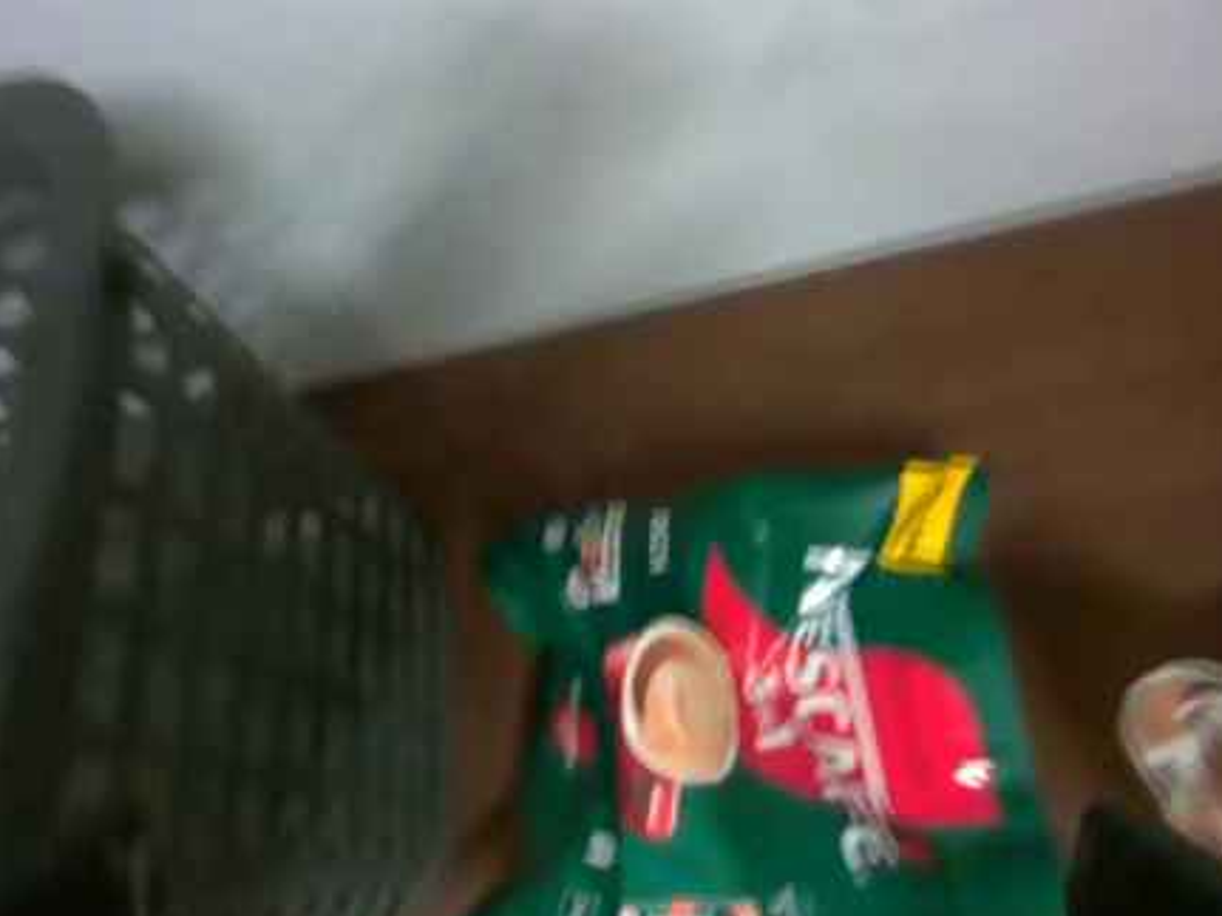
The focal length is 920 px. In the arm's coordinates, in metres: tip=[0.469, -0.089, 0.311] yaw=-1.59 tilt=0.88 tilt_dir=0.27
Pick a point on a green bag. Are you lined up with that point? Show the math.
Green bag: at (786, 832)
Going straight down, the gripper lands at: (865, 880)
Error right in the image ≈ -0.024 m
Error up in the image ≈ 0.017 m
Image right, in the arm's axes = (cos(yaw), sin(yaw)) = (cos(-1.59), sin(-1.59)) = (-0.019, -1.000)
Image up, in the arm's axes = (-sin(yaw), cos(yaw)) = (1.000, -0.019)
Move = error right × image right + error up × image up = -0.024 × (-0.019, -1.000) + 0.017 × (1.000, -0.019) = (0.017, 0.024) m
Goal = tip + move = (0.469, -0.089) + (0.017, 0.024) = (0.486, -0.065) m
Length of the move = √(0.017² + 0.024²) = 0.029 m
Lined up (within 0.02 m)? 0.029 ≥ 0.02, so no
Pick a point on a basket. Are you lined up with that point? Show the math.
Basket: at (80, 579)
Going straight down, the gripper lands at: (865, 880)
Error right in the image ≈ -0.164 m
Error up in the image ≈ 0.067 m
Image right, in the arm's axes = (cos(yaw), sin(yaw)) = (cos(-1.59), sin(-1.59)) = (-0.019, -1.000)
Image up, in the arm's axes = (-sin(yaw), cos(yaw)) = (1.000, -0.019)
Move = error right × image right + error up × image up = -0.164 × (-0.019, -1.000) + 0.067 × (1.000, -0.019) = (0.070, 0.163) m
Goal = tip + move = (0.469, -0.089) + (0.070, 0.163) = (0.539, 0.074) m
Length of the move = √(0.070² + 0.163²) = 0.177 m
Lined up (within 0.02 m)? 0.177 ≥ 0.02, so no
